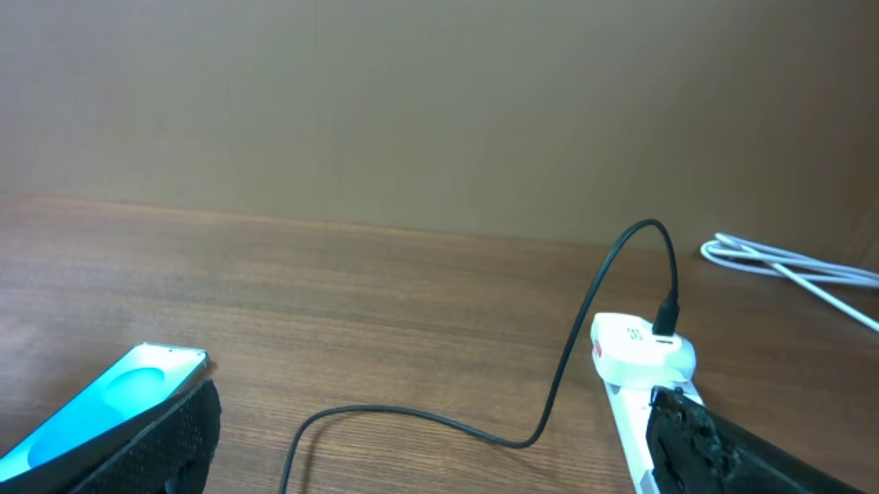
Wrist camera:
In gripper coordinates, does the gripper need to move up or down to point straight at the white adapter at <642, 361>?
down

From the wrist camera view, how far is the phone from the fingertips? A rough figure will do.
35 cm

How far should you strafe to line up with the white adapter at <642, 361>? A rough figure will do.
right by 15 cm

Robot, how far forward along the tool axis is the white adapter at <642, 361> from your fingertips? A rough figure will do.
19 cm

